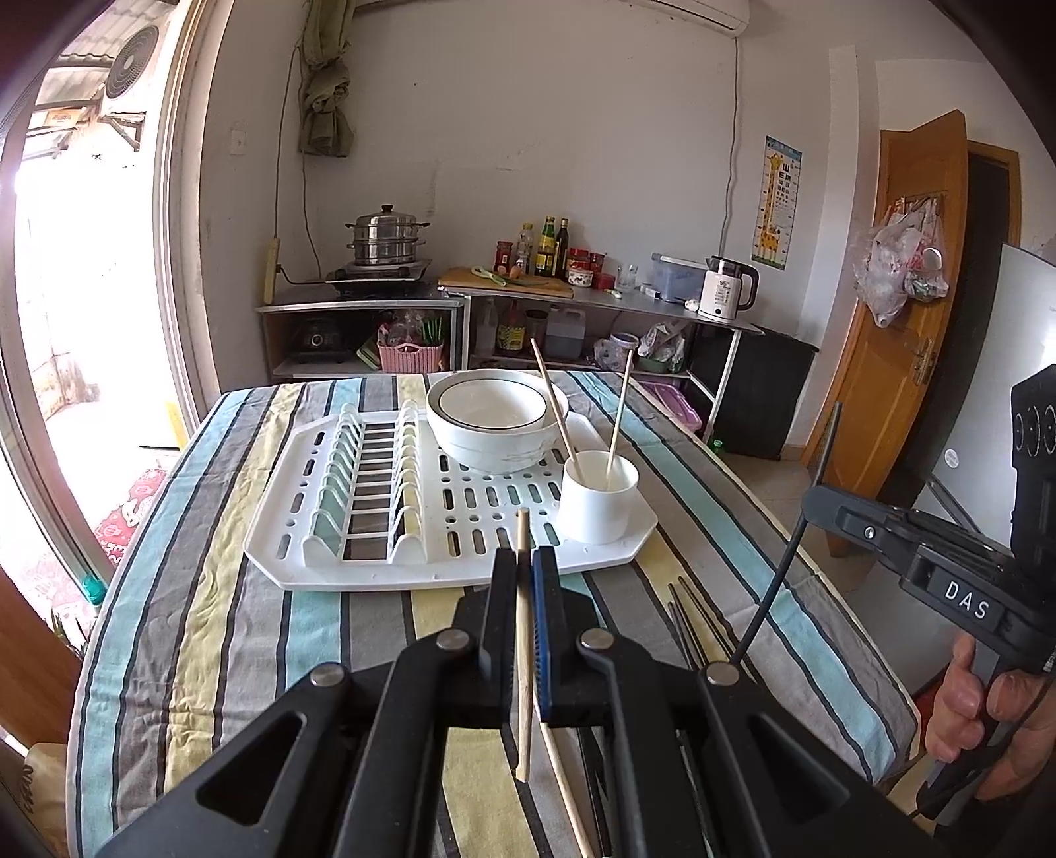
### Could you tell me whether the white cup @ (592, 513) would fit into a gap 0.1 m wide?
Yes.

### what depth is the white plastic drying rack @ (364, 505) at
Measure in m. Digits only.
0.378

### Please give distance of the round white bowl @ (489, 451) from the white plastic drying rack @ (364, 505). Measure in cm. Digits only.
13.5

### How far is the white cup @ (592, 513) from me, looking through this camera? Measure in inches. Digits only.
13.4

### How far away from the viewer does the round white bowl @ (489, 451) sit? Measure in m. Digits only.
0.387

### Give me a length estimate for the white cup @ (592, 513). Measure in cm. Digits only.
8.9

